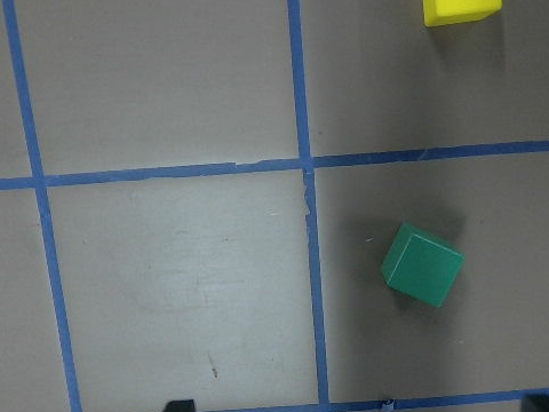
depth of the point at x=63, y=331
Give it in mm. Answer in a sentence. The point at x=63, y=331 lies at roughly 511 mm from the camera.
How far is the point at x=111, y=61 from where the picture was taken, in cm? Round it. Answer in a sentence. The distance between the lens and the point at x=111, y=61 is 47 cm.
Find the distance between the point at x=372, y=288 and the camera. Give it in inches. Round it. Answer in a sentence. Relative to the camera, the point at x=372, y=288 sits at a depth of 19 in.
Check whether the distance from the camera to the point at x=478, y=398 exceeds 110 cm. no
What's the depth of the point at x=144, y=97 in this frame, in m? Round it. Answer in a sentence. The point at x=144, y=97 appears at a camera distance of 0.47 m.
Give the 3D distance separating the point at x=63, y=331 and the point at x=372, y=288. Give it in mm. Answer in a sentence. Going straight from the point at x=63, y=331 to the point at x=372, y=288 covers 292 mm.
